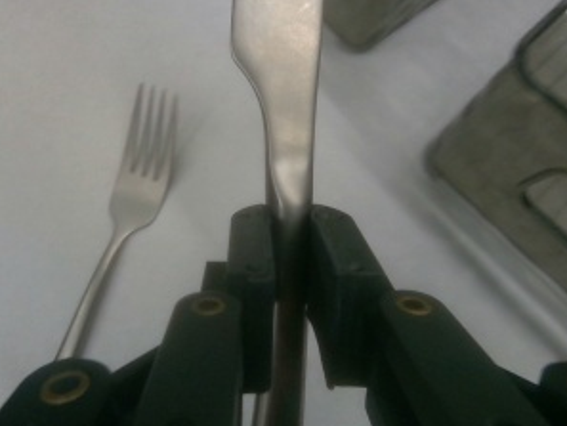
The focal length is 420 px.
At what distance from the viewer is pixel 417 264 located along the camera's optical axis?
0.610ft

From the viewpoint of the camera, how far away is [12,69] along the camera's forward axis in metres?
0.196

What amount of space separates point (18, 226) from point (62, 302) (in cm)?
4.1

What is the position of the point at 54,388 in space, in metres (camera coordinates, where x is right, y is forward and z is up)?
(-0.030, 0.053, -0.023)

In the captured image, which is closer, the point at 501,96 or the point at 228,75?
the point at 501,96

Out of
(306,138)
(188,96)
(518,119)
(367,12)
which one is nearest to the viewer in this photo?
(306,138)

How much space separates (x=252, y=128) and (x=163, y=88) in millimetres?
49

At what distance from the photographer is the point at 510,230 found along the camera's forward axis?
0.182 metres

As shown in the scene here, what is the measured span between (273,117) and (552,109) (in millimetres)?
87

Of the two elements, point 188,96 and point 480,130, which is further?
point 188,96

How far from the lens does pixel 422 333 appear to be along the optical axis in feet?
0.204

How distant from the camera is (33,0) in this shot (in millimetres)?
204

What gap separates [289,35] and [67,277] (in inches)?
5.94

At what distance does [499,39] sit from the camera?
0.693 ft

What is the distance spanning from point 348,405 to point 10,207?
0.568ft

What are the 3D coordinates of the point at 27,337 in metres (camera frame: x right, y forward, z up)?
(-0.111, 0.171, -0.054)

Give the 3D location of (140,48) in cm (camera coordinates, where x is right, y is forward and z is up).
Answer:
(-7.2, 20.2, 8.2)

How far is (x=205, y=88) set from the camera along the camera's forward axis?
199mm

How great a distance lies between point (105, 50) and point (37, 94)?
0.040 meters

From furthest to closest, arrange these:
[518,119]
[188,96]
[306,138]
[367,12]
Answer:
[188,96] > [367,12] > [518,119] > [306,138]

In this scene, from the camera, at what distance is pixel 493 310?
18.3cm

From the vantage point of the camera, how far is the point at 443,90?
8.04 inches

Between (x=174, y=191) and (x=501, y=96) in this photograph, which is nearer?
(x=501, y=96)
